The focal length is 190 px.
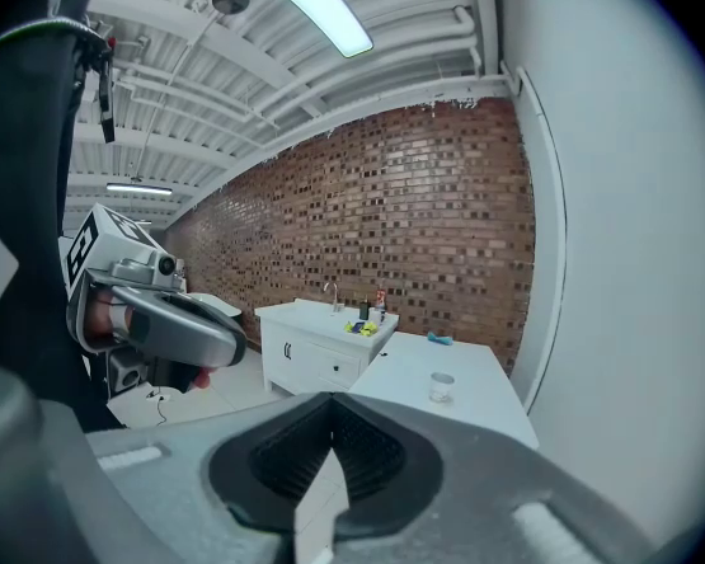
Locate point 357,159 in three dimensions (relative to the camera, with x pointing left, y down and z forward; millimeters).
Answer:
(-57, -1013, 1456)

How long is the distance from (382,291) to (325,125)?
5.287 ft

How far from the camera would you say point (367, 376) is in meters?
0.695

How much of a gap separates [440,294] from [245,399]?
5.779 ft

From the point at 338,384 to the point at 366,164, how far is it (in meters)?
1.626

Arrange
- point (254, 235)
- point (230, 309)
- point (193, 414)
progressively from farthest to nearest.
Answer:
point (230, 309) → point (254, 235) → point (193, 414)

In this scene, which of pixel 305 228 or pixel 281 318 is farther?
pixel 305 228

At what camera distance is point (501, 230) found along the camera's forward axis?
41.01 inches

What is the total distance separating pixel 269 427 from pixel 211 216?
3.693m

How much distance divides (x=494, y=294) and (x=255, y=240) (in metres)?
2.350

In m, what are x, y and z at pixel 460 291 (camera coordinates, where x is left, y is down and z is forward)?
(-0.706, 0.055, 1.182)

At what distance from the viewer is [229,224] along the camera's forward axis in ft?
7.822

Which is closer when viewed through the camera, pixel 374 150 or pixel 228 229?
pixel 374 150

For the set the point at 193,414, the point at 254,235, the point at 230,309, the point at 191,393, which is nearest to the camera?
the point at 193,414

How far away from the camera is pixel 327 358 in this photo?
1124 mm

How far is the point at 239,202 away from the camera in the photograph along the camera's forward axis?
224.8cm

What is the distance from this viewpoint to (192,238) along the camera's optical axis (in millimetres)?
3170

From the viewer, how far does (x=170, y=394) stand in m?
1.111

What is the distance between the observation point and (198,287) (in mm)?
3094

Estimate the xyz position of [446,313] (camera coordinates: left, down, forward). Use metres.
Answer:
(-0.636, 0.203, 1.230)

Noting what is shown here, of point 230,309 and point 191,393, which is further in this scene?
point 230,309

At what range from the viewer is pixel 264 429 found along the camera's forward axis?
58 mm

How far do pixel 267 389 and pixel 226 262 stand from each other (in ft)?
6.353
